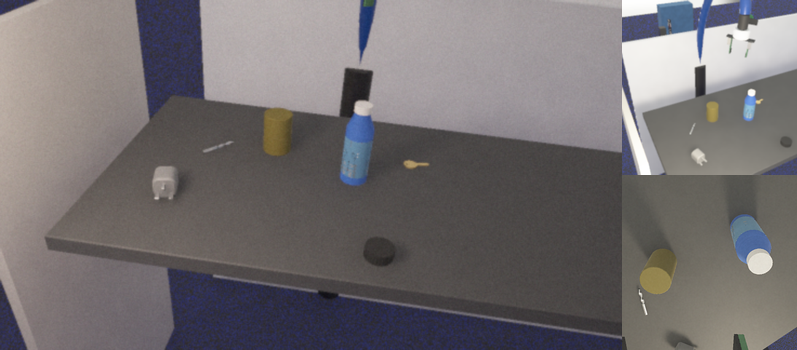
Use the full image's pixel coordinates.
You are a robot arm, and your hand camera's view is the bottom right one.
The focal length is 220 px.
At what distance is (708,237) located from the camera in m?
0.421

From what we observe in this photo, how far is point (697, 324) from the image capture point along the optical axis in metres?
0.517

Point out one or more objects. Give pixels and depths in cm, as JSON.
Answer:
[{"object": "bottle", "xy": [751, 244], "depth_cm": 29.5}, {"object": "cylinder", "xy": [658, 271], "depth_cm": 36.4}]

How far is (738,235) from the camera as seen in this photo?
13.04 inches

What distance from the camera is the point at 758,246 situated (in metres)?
0.291

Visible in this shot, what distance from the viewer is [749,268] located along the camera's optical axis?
0.921ft

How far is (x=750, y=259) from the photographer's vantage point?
0.275m

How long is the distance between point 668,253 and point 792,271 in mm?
252

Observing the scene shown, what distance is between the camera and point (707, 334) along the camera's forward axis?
20.89 inches

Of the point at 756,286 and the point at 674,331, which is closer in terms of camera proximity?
the point at 756,286

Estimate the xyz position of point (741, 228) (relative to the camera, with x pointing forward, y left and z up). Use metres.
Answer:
(0.343, -0.049, 0.053)

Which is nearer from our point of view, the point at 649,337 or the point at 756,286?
the point at 756,286

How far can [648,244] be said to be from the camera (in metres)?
0.426

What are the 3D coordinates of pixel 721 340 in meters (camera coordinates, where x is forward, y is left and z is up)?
(0.539, -0.029, -0.190)

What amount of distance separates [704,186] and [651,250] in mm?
161

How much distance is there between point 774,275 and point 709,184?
0.736 feet

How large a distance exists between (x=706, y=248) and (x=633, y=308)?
22.4 centimetres
